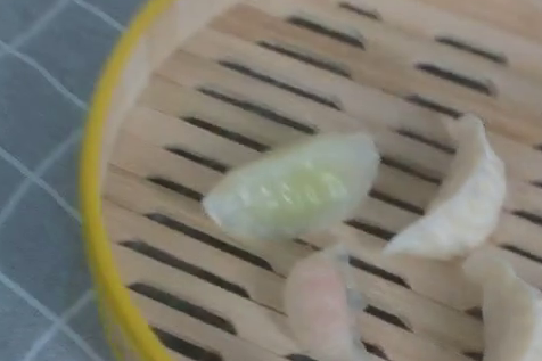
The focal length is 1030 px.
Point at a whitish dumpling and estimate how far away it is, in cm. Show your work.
Location: (453, 229)
Endpoints: (430, 258), (487, 139)
Apparent size = sqrt((487 - 430)**2 + (258 - 139)**2) = 132 px
Real size ~ 4.7 cm
Depth = focal length * real size / apparent size = 1030 * 4.7 / 132 = 36.7 cm
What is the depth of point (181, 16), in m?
0.38
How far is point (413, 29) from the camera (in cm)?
39.8
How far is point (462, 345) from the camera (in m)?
0.35
